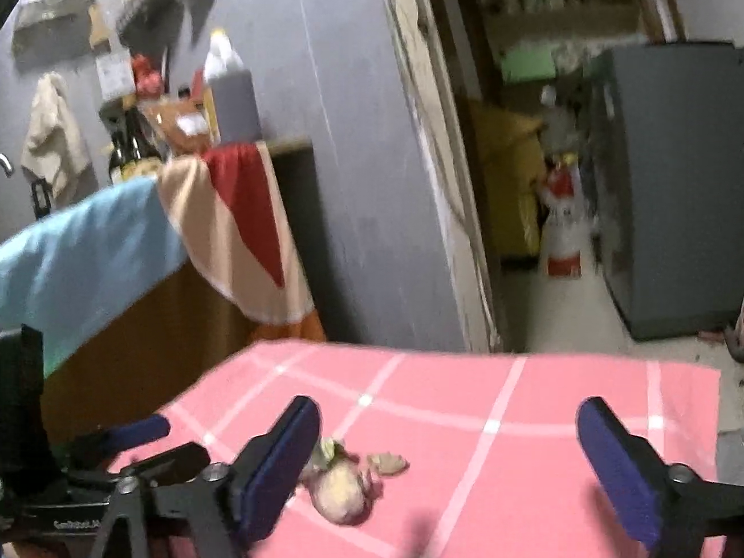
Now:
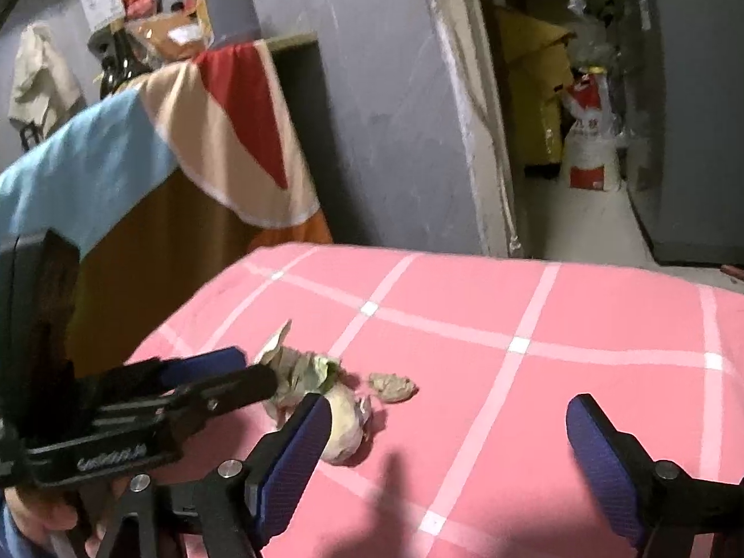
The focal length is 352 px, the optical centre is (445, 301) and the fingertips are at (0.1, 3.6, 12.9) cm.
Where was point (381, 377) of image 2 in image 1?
[378, 455]
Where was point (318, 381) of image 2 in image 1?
[324, 459]
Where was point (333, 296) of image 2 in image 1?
[332, 389]
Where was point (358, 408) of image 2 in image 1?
[360, 479]
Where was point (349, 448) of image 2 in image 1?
[354, 511]
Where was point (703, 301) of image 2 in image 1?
[649, 373]
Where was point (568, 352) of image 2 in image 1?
[533, 428]
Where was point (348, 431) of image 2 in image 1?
[352, 497]
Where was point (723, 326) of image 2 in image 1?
[668, 392]
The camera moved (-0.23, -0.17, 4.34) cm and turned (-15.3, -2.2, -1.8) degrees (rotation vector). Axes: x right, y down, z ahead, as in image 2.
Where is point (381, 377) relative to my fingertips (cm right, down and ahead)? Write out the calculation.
In image 1: (378, 455)
Lens distortion: too large to triangulate
Estimated depth ≈ 18.5 cm
Right of the camera ≈ -3.5 cm
Down from the camera ≈ 4.1 cm
Offset = (right, down, depth) − fingertips = (-3.5, 4.1, 18.5) − (0.1, 3.6, 12.9) = (-3.6, 0.5, 5.6) cm
Would the fingertips close on that exact spot? no
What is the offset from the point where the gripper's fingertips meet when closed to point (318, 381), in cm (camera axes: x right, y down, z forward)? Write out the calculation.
In image 1: (324, 459)
Lens distortion: too large to triangulate
Estimated depth ≈ 17.2 cm
Right of the camera ≈ -6.7 cm
Down from the camera ≈ 4.2 cm
Offset = (right, down, depth) − fingertips = (-6.7, 4.2, 17.2) − (0.1, 3.6, 12.9) = (-6.8, 0.6, 4.3) cm
Would the fingertips close on that exact spot? no
